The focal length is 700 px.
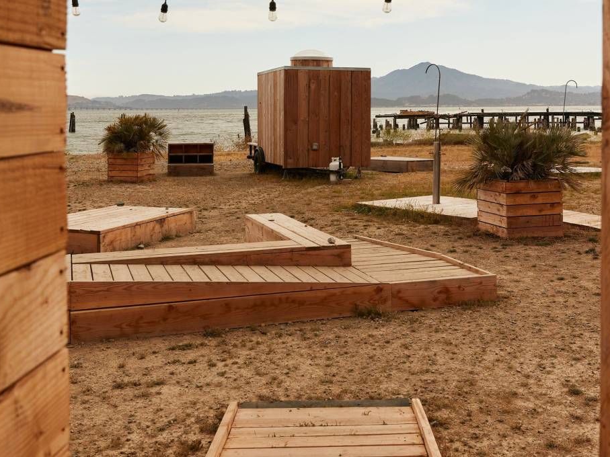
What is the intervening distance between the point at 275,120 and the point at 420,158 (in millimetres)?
4570

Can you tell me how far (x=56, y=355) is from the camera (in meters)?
1.50

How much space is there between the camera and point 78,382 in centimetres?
417

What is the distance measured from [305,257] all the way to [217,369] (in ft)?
5.79

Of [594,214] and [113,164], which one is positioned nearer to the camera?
[594,214]

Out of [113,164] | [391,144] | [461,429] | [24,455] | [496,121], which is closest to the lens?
[24,455]

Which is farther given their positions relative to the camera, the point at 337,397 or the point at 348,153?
the point at 348,153

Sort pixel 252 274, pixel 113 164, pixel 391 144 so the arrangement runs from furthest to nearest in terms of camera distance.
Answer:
pixel 391 144 → pixel 113 164 → pixel 252 274

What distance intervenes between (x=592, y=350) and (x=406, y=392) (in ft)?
4.95

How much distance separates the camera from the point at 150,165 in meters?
15.9

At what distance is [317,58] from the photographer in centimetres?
1544

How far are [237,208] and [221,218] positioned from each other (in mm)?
1163

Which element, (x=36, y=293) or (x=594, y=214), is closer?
(x=36, y=293)

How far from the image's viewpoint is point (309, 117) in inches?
596

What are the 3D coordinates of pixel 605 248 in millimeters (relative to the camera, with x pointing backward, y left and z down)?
(-1406, -610, 42)

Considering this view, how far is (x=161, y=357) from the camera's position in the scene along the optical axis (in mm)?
4601

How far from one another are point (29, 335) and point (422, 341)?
3.79 m

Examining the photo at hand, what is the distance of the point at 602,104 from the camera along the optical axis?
138 cm

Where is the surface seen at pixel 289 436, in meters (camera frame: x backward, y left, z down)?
(-3.23, 0.07, 0.96)

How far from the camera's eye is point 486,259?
7.46 meters

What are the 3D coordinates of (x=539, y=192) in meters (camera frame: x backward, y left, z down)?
(-8.44, -2.85, -0.44)

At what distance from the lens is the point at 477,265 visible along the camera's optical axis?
7.09m

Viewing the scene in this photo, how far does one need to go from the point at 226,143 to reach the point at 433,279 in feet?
136
